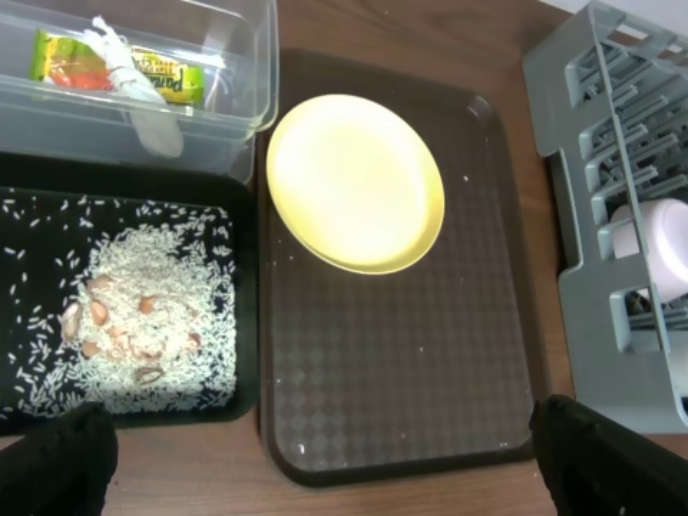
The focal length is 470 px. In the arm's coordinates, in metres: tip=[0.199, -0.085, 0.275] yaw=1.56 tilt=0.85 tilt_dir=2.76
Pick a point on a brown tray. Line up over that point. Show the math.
Brown tray: at (432, 387)
Going straight down, the gripper lands at: (170, 413)
Offset right in the image ≈ 0.230 m
Offset up in the image ≈ 0.024 m
Image right, in the arm's axes = (cos(yaw), sin(yaw)) = (cos(1.56), sin(1.56)) = (0.011, 1.000)
Image up, in the arm's axes = (-sin(yaw), cos(yaw)) = (-1.000, 0.011)
Move = offset right × image right + offset up × image up = 0.230 × (0.011, 1.000) + 0.024 × (-1.000, 0.011) = (-0.021, 0.230) m
Target = tip + move = (0.199, -0.085) + (-0.021, 0.230) = (0.178, 0.145) m
Length of the move = √((-0.021)² + 0.230²) = 0.231 m
Lined up to begin with (within 0.02 m)? 0.231 ≥ 0.02, so no
